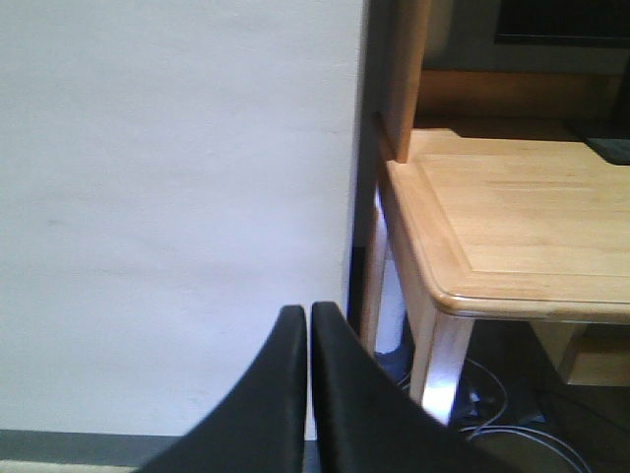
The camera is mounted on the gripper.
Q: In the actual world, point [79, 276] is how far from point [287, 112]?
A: It comes to 17.4 inches.
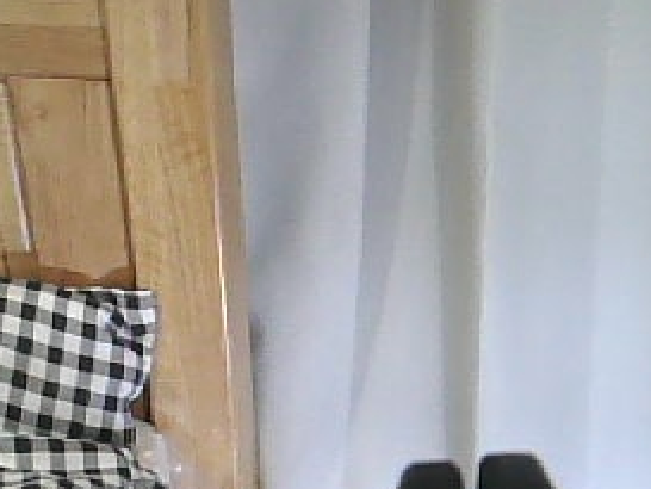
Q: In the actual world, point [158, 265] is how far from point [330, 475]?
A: It comes to 10.1 inches.
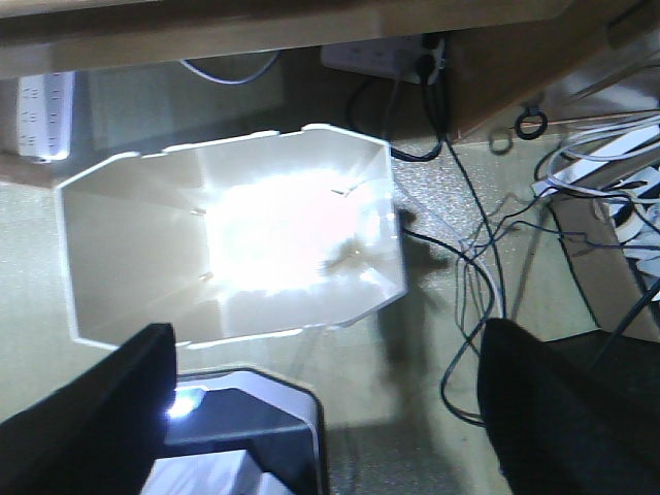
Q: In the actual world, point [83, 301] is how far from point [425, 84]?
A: It comes to 26.5 inches.
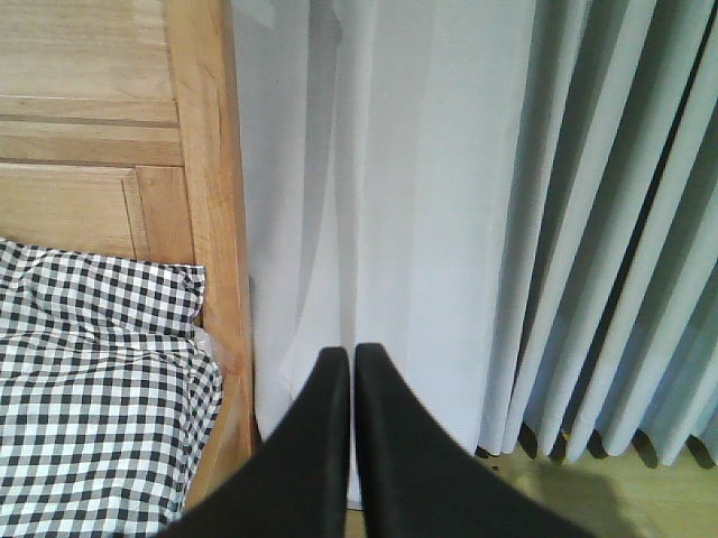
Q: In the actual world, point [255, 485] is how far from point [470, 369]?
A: It comes to 36.2 inches.
